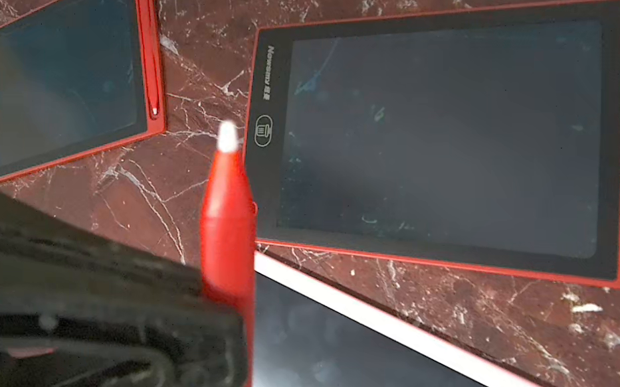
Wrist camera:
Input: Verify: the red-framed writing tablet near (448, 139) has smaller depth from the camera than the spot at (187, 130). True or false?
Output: true
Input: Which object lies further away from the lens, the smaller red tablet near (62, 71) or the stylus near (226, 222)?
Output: the smaller red tablet
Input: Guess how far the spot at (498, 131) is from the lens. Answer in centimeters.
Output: about 27.9 cm
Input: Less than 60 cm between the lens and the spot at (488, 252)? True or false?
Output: true
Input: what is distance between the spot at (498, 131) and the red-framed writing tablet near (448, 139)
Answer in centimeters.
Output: about 2.6 cm
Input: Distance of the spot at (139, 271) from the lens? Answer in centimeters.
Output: about 7.8 cm
